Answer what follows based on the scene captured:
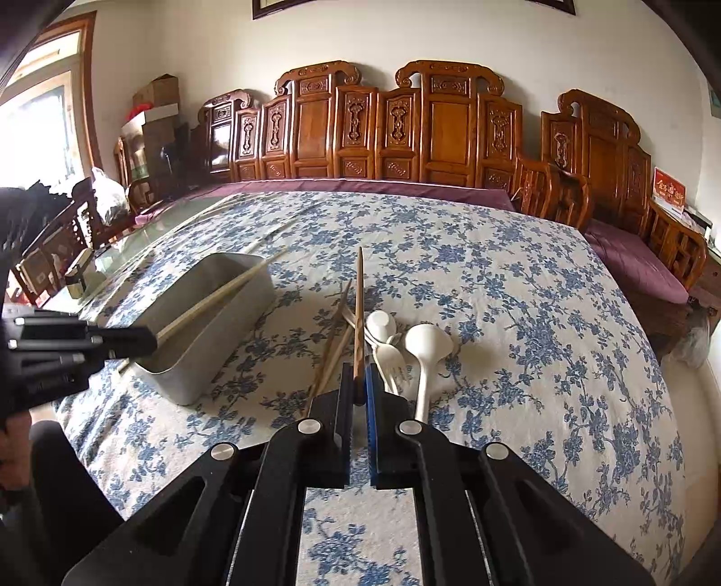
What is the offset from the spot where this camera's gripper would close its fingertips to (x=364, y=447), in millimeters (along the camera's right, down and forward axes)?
(3, 81, 77)

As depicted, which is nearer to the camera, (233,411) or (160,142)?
(233,411)

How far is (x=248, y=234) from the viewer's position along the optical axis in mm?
545

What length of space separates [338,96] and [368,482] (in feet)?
5.076

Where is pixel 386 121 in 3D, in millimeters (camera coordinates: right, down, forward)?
(134, -895, 1140)

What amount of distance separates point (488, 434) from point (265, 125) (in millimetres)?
1758

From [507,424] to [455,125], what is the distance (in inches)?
50.94

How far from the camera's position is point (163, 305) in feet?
0.985

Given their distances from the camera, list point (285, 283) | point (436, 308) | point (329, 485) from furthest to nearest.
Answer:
1. point (285, 283)
2. point (436, 308)
3. point (329, 485)

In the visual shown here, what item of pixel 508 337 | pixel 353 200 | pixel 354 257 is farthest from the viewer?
pixel 353 200

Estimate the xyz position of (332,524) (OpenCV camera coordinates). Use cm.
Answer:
(-1.9, 16.1, 15.5)

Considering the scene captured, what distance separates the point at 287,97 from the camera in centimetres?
121.2

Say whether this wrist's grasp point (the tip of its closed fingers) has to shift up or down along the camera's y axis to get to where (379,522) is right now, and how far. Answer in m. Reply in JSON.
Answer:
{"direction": "down", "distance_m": 0.122}

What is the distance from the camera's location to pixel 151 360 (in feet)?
0.904

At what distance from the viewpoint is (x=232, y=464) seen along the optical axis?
63 millimetres

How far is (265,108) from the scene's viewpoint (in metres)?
1.287

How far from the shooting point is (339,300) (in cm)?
35.8

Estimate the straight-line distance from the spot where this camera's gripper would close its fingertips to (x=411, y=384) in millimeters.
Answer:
140

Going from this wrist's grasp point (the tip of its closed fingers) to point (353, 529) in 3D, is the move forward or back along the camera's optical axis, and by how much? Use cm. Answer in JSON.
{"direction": "forward", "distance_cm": 2.3}

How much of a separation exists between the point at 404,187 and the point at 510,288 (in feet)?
2.930

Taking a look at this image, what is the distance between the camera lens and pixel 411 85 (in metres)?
1.019

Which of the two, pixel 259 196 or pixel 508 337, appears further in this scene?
pixel 259 196

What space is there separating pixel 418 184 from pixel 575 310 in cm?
99.9

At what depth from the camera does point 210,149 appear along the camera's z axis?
1513 millimetres

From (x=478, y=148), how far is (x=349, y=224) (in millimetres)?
937

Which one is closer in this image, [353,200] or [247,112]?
[353,200]

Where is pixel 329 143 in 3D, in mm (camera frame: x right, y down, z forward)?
(-155, -838, 1271)
